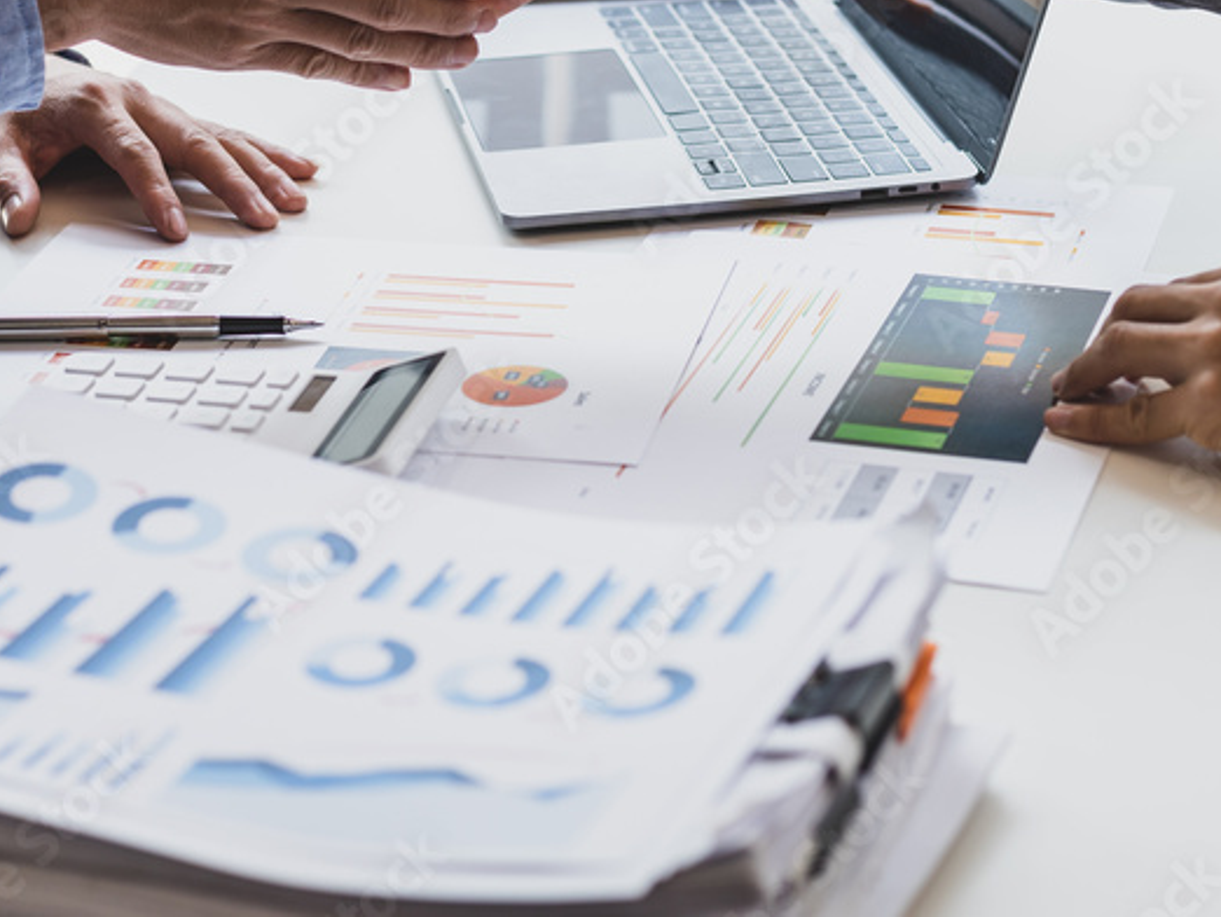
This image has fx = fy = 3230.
measured distance the calculator at [270, 396] to the document with bar chart at [293, 663]:
0.2 m.
less depth (the black pen at [127, 328] vs the laptop keyboard at [759, 92]):
The black pen.
closest between the document with bar chart at [293, 663] and the laptop at [787, 47]:
The document with bar chart.
